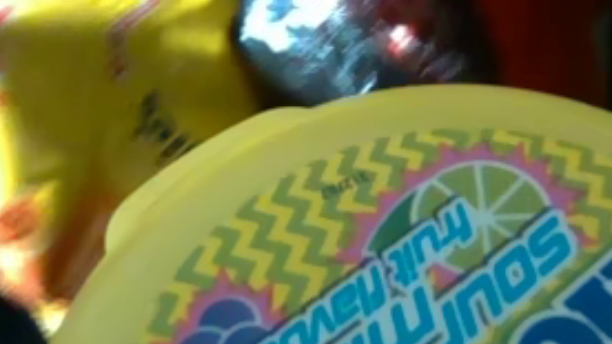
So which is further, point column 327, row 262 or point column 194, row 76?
Point column 194, row 76.

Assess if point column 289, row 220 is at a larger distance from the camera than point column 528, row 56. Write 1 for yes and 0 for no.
0

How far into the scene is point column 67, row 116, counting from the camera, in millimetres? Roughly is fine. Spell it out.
Ninety-three millimetres.

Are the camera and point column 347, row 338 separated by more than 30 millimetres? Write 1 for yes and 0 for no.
1

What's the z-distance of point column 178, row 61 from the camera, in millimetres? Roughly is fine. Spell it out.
One hundred millimetres.

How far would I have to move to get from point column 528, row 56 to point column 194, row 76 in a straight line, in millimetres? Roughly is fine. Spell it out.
Fifty-nine millimetres.

